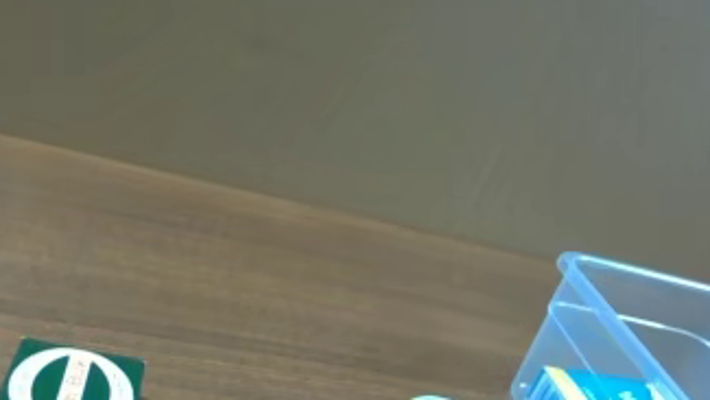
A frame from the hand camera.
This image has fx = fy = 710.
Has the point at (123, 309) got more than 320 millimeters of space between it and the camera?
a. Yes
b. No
a. Yes

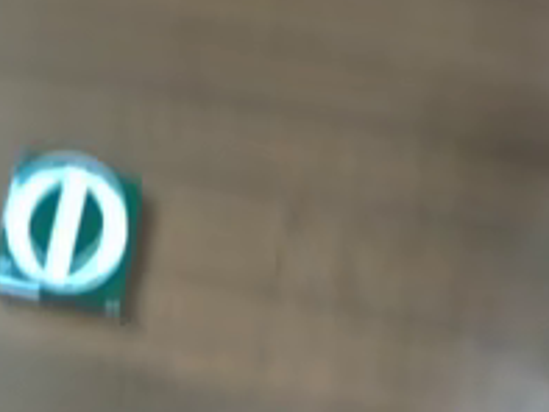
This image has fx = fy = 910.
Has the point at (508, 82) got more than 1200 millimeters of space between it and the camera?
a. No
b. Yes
a. No

